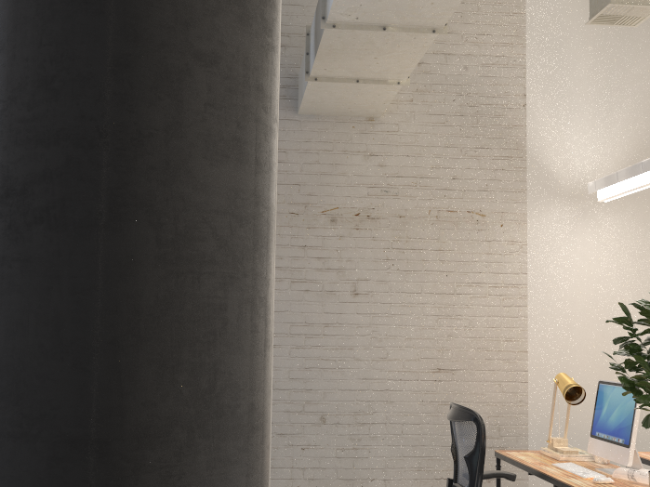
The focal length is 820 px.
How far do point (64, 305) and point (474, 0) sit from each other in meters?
5.48

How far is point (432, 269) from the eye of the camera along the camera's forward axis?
5.86 metres

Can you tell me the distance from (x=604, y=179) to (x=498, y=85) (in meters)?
1.11

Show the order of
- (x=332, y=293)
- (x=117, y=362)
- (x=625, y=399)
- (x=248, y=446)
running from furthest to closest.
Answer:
(x=332, y=293)
(x=625, y=399)
(x=248, y=446)
(x=117, y=362)

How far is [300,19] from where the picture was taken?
5938 millimetres

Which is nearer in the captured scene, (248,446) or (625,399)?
(248,446)

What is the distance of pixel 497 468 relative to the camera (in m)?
5.20

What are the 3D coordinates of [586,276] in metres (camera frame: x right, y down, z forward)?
(1.87, 0.24, 5.98)

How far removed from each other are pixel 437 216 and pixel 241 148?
469cm

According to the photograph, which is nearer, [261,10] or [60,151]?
[60,151]

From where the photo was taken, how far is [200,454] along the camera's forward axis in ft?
3.97

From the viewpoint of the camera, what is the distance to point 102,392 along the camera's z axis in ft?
3.80

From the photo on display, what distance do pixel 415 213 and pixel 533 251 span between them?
0.89m

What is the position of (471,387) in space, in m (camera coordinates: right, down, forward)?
(1.03, 1.01, 5.80)

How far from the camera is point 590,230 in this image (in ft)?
19.7

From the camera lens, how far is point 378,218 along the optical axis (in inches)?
230

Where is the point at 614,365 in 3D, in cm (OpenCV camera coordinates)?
(126, 53, 364)

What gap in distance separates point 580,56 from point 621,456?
3.11 metres

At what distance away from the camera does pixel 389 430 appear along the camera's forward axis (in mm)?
5701

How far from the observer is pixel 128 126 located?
1203mm

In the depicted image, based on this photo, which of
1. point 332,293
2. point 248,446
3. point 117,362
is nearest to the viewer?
point 117,362

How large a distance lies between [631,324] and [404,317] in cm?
224

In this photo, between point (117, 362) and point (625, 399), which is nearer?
point (117, 362)
